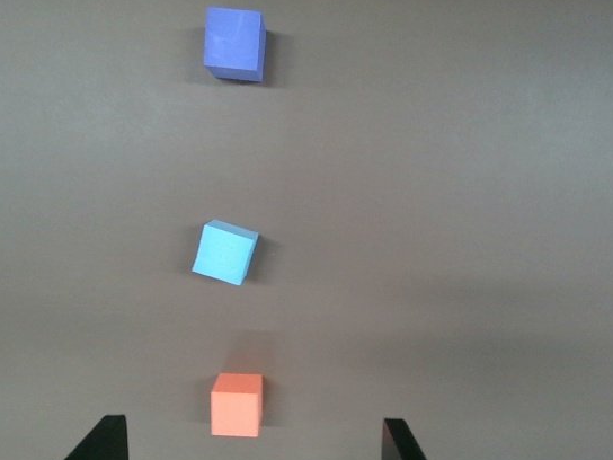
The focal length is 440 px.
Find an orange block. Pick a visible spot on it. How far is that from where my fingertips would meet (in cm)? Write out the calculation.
Where the fingertips would meet: at (259, 427), depth ≈ 16.4 cm
Orange block: at (236, 396), depth ≈ 57.1 cm
Ahead = object depth - fingertip depth = 57.1 - 16.4 = 40.7 cm
Right of the fingertips ≈ -5.7 cm
Down from the fingertips ≈ 10.7 cm
Straight-line distance = √(ahead² + right² + down²) = √(40.7² + (-5.7)² + 10.7²) = 42.5 cm
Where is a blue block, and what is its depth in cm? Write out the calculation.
Pixel: (233, 31)
Opposite edges: (204, 42), (263, 46)
Size in pixels = √((263 - 204)² + (46 - 42)²) = 59 px
Real size ≈ 6.5 cm
Depth = focal length · real size / size in pixels = 440 · 6.5 / 59 = 48.5 cm
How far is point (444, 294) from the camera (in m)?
0.589
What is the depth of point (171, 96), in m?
0.542
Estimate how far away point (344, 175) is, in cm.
55.8
